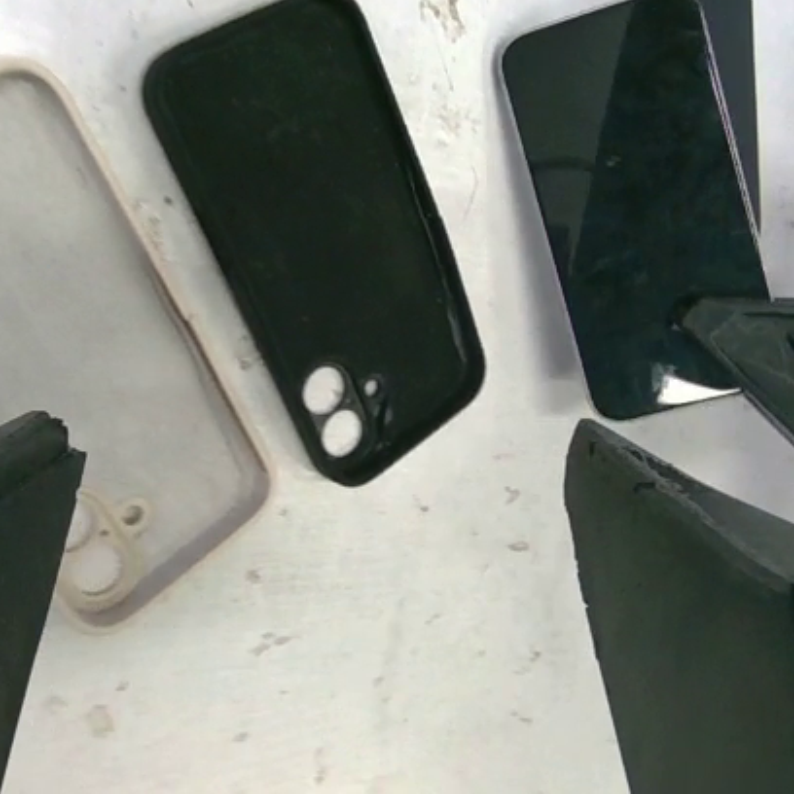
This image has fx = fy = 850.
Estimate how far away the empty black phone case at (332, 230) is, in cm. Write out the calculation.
Physical size: about 15.2 cm
Opposite edges: (232, 19), (429, 435)
Size in pixels = sqrt((429 - 232)^2 + (435 - 19)^2) = 460 px
Distance = focal length * physical size / size in pixels = 850 * 15.2 / 460 = 28.1 cm
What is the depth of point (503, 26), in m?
0.304
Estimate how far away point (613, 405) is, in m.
0.318
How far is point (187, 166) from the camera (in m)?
0.242
